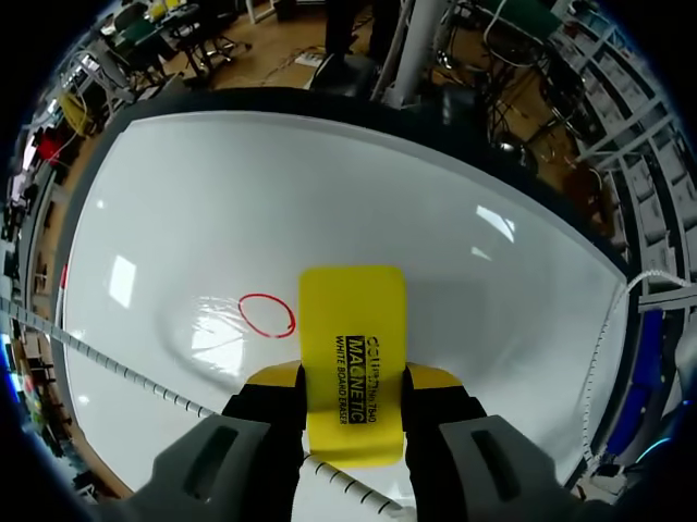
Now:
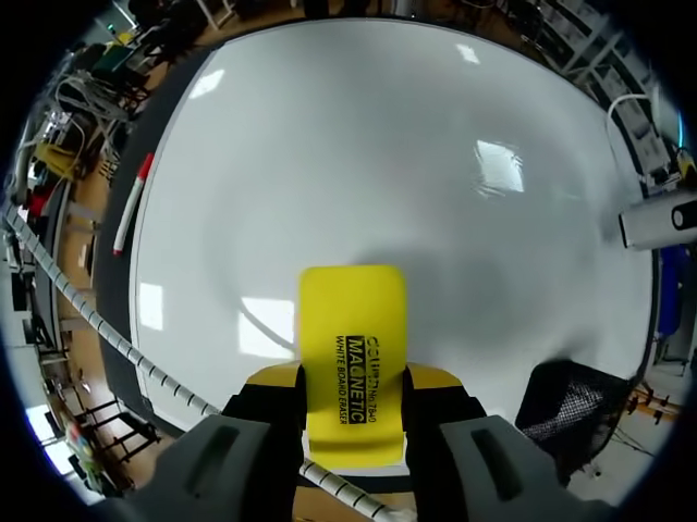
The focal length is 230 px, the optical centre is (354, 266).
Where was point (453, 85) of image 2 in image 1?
[255, 338]
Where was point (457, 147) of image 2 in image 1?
hidden
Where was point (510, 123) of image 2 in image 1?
hidden
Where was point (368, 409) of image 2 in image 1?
moved
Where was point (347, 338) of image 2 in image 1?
moved
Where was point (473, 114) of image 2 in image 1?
hidden
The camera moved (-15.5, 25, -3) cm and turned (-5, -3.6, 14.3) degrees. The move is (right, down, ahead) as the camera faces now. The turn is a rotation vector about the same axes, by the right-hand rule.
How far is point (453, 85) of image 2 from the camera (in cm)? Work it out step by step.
Match in image 1: (255, 338)
Lens distortion: too large to triangulate
Depth by eye: about 17.7 cm
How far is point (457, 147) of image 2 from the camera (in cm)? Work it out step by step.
Match in image 1: hidden, so can't triangulate
Depth by eye: about 17.2 cm
